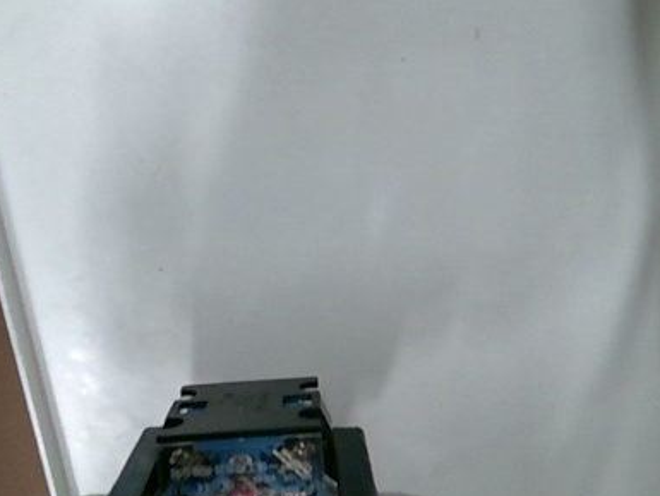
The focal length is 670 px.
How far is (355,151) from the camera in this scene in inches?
7.15

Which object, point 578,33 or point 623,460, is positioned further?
point 623,460

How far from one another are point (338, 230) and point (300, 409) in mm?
58

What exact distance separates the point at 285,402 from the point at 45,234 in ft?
0.267

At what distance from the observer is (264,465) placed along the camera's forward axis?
0.133 metres

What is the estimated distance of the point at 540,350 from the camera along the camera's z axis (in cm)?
19.8

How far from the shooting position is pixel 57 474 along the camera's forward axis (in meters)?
0.187

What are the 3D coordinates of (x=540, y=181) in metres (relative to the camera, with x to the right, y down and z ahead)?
(0.059, -0.019, 0.188)

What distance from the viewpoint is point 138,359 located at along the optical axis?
186mm

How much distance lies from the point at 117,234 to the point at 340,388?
0.077 m

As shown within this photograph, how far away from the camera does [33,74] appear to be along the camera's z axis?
0.168m

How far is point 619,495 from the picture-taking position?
0.210m

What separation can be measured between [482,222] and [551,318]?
0.036 m

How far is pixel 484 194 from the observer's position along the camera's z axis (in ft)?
0.614

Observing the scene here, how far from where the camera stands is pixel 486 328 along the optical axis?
0.640 feet

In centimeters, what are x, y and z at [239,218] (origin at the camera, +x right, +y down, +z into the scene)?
(-2.5, -0.8, 18.2)

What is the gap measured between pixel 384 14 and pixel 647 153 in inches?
3.30

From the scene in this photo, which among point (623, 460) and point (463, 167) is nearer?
point (463, 167)

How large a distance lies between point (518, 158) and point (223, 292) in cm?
9.0

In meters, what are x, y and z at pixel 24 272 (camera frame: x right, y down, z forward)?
(-0.083, 0.007, 0.177)
